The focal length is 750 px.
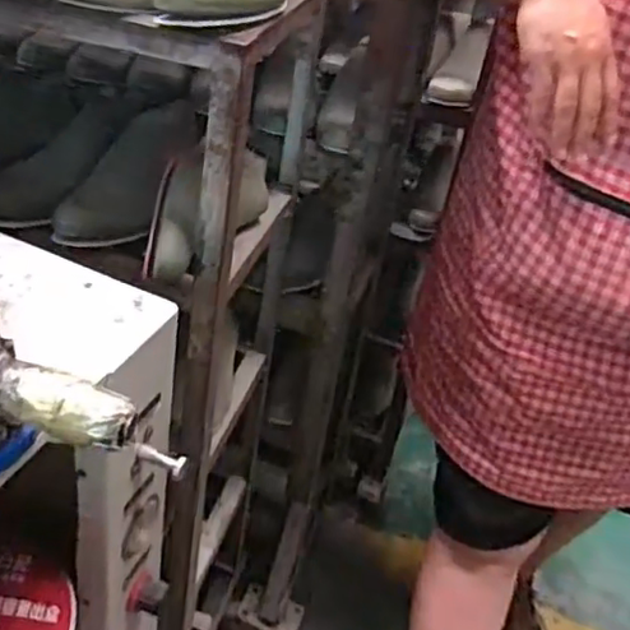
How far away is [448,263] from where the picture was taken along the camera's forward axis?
0.99 m

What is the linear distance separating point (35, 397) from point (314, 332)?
1.964ft

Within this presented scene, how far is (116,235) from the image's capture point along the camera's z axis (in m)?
0.72

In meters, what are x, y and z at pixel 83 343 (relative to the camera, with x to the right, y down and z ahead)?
(-0.174, 0.021, 0.557)

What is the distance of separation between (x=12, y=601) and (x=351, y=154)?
22.08 inches

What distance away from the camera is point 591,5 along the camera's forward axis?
2.216ft

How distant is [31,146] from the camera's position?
34.55 inches

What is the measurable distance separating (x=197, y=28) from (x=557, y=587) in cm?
133.2

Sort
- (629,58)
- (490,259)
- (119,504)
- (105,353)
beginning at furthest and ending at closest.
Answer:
(490,259) → (629,58) → (119,504) → (105,353)

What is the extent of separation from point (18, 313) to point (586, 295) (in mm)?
575

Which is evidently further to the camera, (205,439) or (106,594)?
(205,439)

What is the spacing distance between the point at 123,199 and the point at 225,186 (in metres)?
0.15

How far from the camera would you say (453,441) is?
1.05 metres

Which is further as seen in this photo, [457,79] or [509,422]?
[457,79]

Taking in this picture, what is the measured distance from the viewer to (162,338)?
608 millimetres

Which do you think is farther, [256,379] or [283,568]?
[283,568]

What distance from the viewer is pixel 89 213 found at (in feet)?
2.36

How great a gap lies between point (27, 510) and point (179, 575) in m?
0.29

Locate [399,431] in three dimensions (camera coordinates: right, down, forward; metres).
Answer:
(0.164, 0.228, 1.611)

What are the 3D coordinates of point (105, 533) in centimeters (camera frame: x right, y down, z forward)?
(-17.8, 18.1, 64.7)

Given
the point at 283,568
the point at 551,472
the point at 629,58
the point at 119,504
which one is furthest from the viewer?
the point at 283,568

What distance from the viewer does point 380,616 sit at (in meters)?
1.57

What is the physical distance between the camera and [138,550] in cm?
71.4
